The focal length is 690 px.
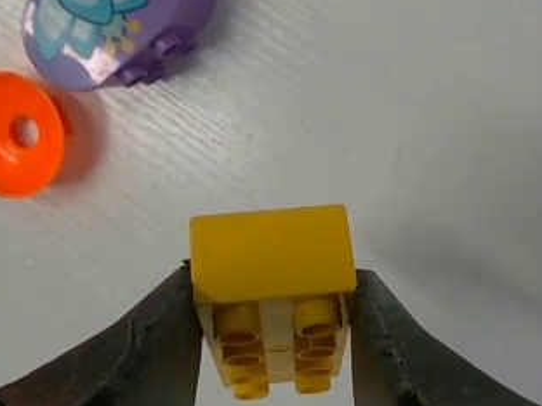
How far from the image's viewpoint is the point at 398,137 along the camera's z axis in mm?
236

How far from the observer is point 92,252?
0.278 metres

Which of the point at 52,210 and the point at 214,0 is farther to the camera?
the point at 52,210

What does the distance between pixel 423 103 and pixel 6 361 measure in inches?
8.22

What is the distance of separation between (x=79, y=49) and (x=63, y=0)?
1.6 cm

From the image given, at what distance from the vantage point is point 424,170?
0.236 m

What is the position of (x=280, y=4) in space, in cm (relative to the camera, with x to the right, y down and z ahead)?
(0.3, -6.9, 23.6)

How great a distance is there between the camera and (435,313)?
0.246 metres

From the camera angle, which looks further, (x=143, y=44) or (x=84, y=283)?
(x=84, y=283)

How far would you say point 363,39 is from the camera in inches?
9.12

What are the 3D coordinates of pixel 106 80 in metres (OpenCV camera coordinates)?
(-0.054, -0.040, 0.228)

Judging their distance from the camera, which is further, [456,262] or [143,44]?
[456,262]

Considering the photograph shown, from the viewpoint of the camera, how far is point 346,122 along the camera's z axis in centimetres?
23.9

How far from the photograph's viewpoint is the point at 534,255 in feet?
0.762

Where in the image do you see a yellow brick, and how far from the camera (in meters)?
(271, 252), 0.134 meters

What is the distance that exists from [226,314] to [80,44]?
129 millimetres

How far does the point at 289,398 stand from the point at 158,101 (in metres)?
0.125

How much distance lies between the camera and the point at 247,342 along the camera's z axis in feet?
0.460
